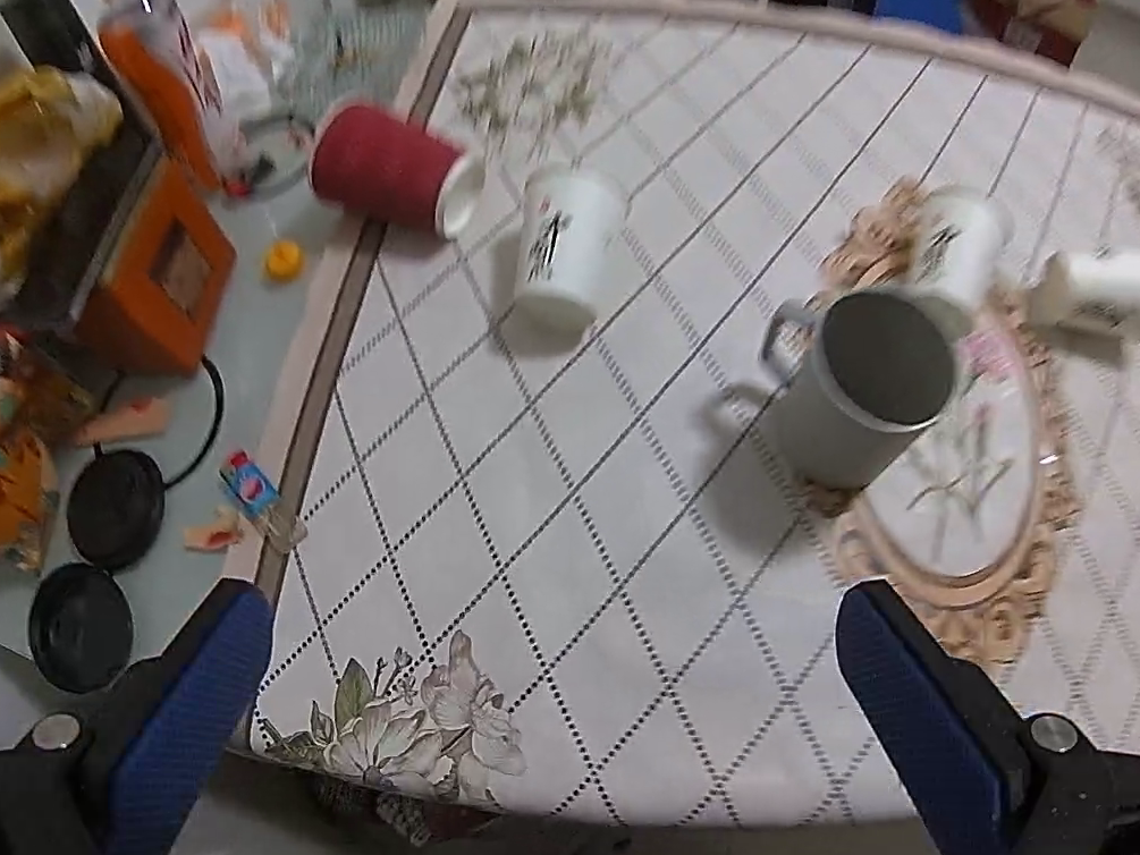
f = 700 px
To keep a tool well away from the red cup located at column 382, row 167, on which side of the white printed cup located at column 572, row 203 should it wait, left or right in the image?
Right
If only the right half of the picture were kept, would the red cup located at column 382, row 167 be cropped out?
Yes
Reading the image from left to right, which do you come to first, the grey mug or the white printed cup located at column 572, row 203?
The white printed cup
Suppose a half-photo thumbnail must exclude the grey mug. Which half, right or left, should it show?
Left
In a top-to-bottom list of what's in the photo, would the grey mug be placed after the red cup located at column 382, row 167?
Yes
